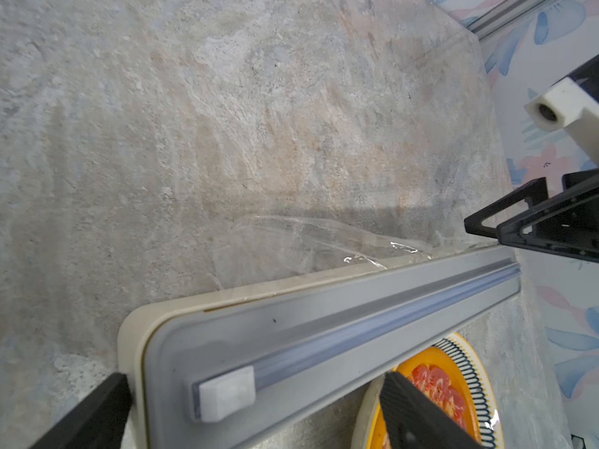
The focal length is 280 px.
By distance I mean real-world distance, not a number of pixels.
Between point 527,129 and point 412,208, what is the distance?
1.414 feet

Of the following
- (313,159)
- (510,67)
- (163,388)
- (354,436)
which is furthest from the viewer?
(510,67)

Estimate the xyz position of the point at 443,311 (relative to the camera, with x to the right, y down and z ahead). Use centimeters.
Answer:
(8.7, 5.1, 19.0)

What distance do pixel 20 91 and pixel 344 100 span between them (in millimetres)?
242

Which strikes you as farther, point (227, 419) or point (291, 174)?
point (291, 174)

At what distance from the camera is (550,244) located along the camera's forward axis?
0.248 m

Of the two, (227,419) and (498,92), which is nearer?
(227,419)

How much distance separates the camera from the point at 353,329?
133 mm

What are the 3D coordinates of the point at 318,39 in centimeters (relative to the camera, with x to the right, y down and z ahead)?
(1.5, -16.0, 26.5)

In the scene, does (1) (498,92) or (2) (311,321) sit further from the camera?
(1) (498,92)

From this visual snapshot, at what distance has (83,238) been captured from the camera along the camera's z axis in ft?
0.396

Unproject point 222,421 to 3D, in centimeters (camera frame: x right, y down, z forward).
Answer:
(-2.6, 6.0, 8.9)

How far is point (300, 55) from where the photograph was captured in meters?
0.245

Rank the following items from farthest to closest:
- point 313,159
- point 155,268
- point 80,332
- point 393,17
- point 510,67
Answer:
point 510,67 → point 393,17 → point 313,159 → point 155,268 → point 80,332

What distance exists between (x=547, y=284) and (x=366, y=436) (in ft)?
1.873

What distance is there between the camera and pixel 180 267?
150mm

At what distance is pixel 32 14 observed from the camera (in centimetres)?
11.9

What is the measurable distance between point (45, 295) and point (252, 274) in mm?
108

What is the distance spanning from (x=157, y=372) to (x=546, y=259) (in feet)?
2.318

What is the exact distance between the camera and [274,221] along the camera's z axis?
199mm

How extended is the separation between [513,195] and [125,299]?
0.358m

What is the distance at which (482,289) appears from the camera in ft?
0.759

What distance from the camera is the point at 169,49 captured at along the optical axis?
0.165 metres
